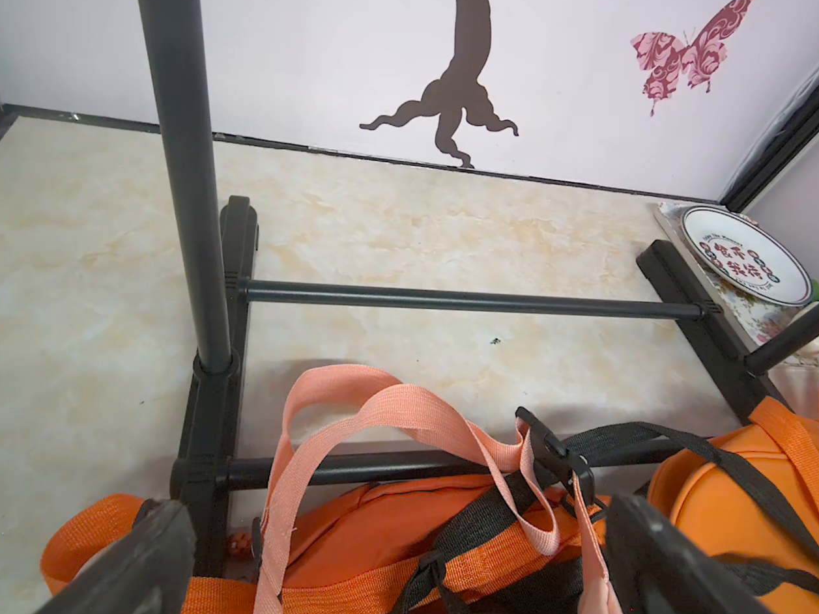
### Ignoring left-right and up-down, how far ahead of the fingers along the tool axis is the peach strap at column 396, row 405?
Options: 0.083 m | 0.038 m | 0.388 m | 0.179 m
0.179 m

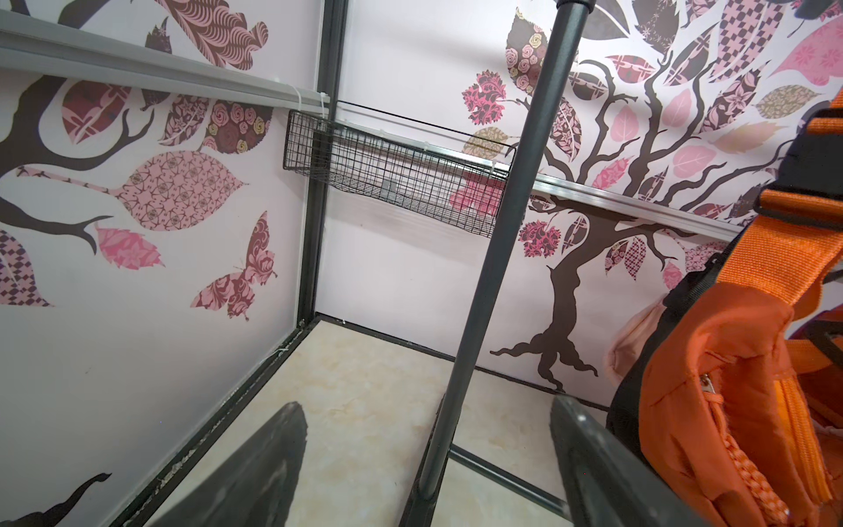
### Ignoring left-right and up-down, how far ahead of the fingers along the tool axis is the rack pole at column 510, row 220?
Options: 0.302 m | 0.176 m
0.176 m

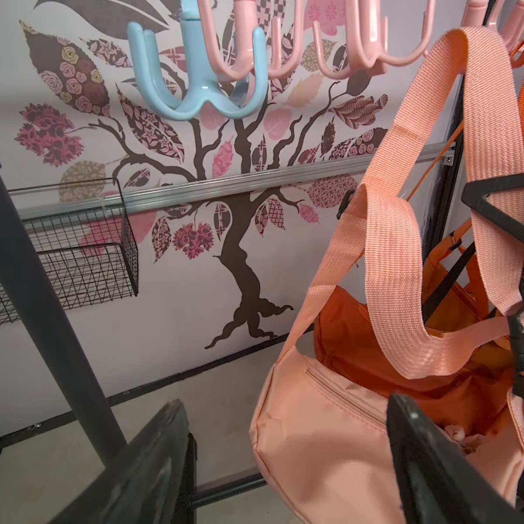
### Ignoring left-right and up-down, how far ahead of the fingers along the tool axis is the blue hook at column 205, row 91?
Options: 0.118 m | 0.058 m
0.118 m

